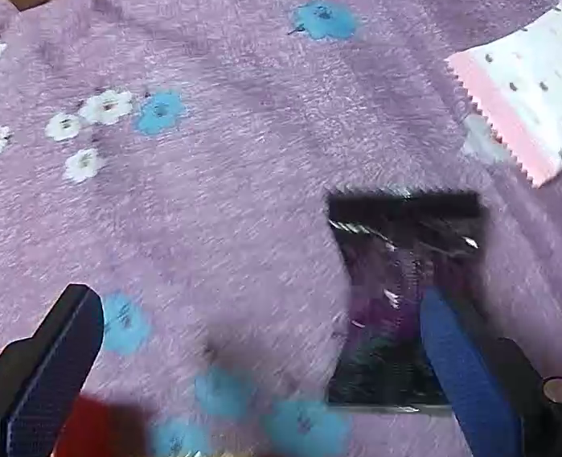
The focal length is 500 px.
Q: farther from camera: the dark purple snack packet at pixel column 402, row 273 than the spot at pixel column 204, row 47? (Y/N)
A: N
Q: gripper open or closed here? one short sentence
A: The gripper is open.
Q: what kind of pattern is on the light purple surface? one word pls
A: Floral
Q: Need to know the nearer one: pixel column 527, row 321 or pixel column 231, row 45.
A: Pixel column 527, row 321 sits closer.
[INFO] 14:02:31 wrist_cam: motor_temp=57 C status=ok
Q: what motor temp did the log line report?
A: 57 C
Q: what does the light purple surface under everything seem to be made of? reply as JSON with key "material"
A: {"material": "fabric"}
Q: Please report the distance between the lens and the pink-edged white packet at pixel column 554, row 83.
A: It's about 13.6 cm away.
